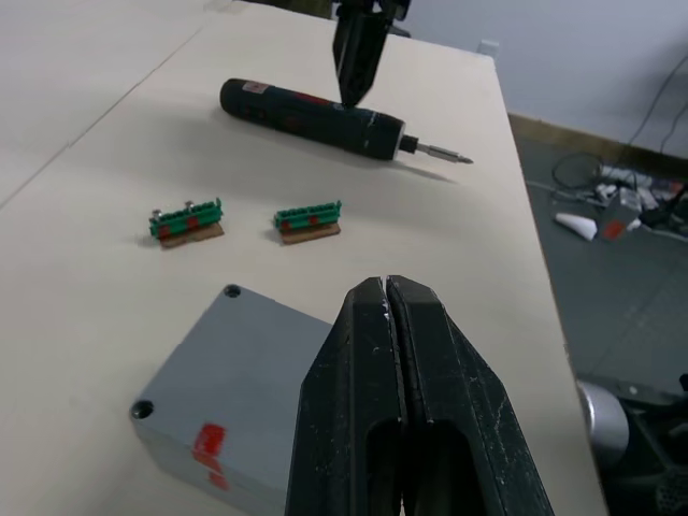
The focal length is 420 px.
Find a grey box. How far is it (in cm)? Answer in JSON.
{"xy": [213, 418], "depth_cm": 15.3}
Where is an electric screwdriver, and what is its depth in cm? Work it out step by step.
Location: (369, 133)
Opposite edges: (220, 91), (470, 162)
Apparent size = √((470 - 220)² + (162 - 91)²) = 260 px
Physical size ≈ 24.3 cm
Depth = focal length × physical size / apparent size = 420 × 24.3 / 260 = 39.3 cm
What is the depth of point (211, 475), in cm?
15.7
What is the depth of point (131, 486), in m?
0.174
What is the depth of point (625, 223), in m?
1.294
